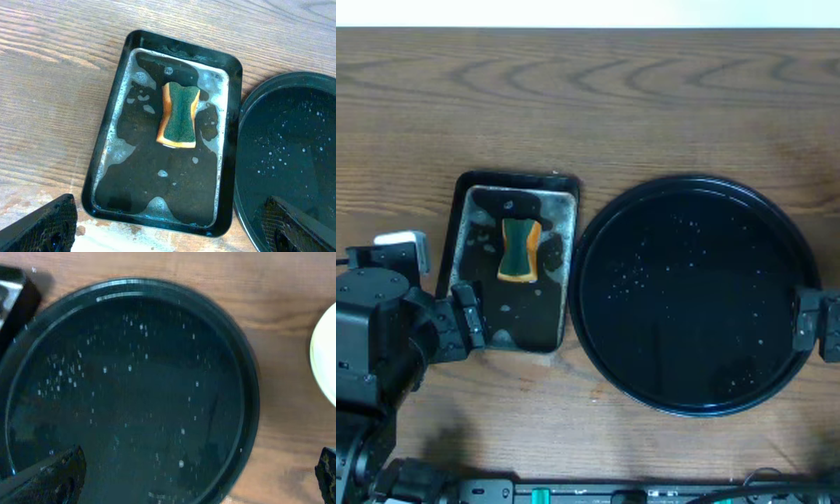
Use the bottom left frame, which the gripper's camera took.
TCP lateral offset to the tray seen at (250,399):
6.5 centimetres right
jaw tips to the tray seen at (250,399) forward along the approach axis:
19.4 centimetres
